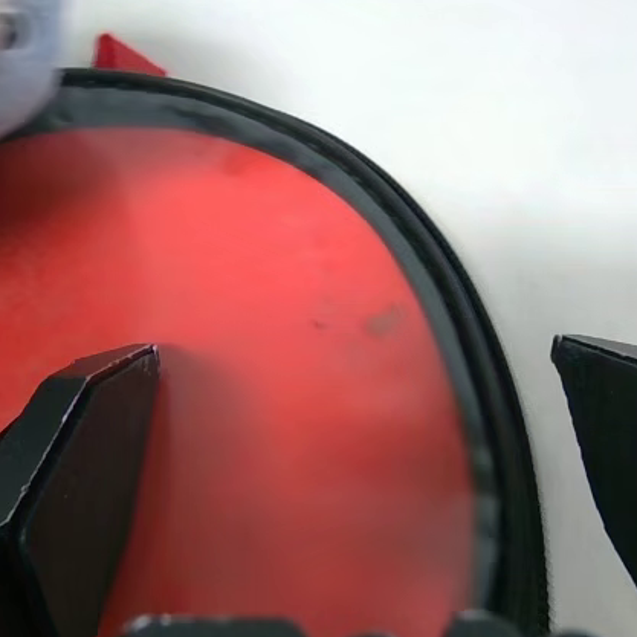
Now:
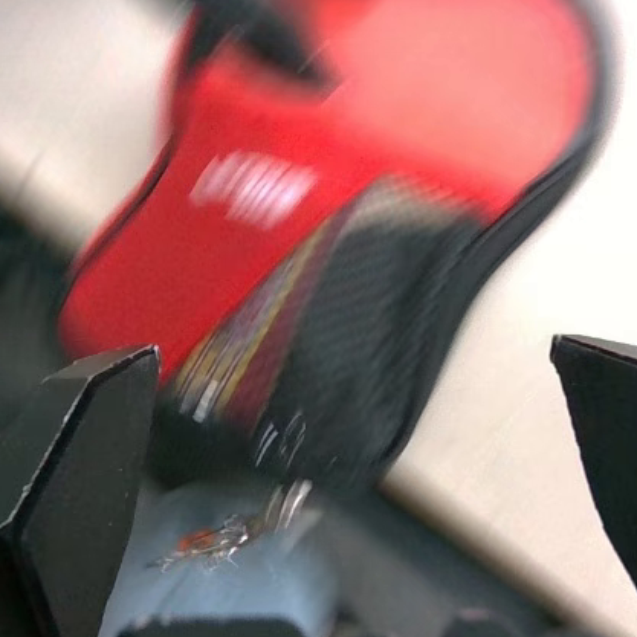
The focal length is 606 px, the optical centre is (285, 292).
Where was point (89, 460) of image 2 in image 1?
on the gripper
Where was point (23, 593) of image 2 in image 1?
on the gripper
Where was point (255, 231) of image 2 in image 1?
out of view
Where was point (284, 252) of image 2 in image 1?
out of view
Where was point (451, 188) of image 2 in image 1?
out of view
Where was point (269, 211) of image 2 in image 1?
out of view
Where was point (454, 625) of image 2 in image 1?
on the gripper
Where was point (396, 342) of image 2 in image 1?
out of view
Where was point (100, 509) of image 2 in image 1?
on the gripper
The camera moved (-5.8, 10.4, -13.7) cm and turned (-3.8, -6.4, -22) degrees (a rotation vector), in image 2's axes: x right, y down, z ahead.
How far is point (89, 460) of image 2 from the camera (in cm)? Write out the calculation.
In image 1: it moves with the camera, so can't triangulate
Estimated depth ≈ 7.3 cm
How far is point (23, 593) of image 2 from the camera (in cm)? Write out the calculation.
In image 1: it moves with the camera, so can't triangulate
Estimated depth ≈ 6.2 cm
